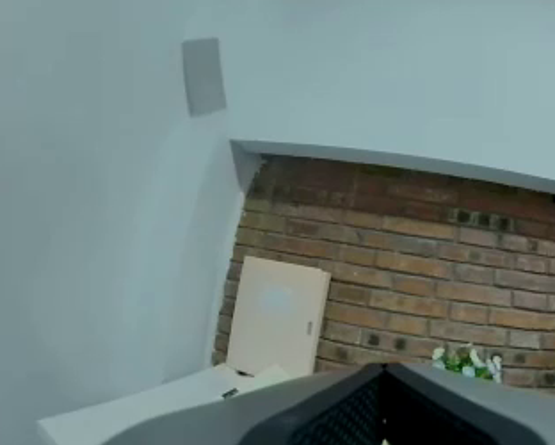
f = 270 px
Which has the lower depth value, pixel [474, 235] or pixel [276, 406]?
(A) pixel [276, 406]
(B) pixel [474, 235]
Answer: A
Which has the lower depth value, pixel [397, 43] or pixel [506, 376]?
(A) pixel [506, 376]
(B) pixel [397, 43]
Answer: A
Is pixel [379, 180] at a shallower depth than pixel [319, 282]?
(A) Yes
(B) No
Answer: B
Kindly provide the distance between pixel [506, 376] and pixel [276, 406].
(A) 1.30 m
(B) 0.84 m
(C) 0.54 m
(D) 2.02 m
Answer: B
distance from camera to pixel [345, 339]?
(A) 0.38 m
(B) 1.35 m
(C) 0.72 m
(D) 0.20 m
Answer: C
